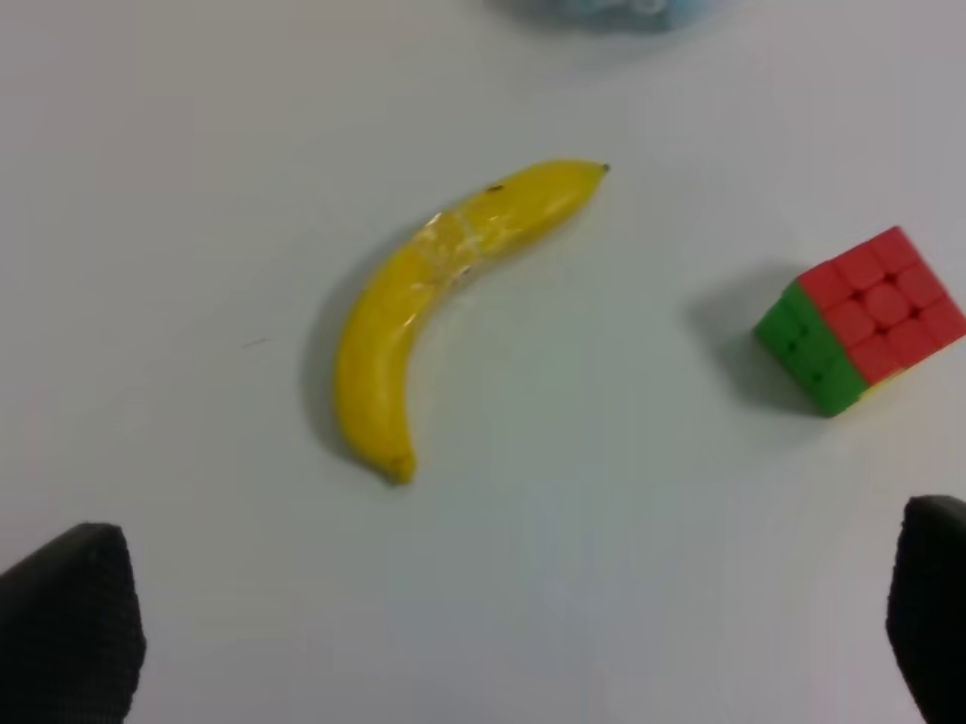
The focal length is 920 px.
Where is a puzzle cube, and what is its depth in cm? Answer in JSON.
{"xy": [870, 312], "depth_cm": 38.6}
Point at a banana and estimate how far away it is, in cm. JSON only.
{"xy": [501, 219], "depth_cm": 42.1}
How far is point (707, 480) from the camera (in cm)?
42.2
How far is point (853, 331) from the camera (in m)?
0.384
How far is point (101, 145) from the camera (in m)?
0.445
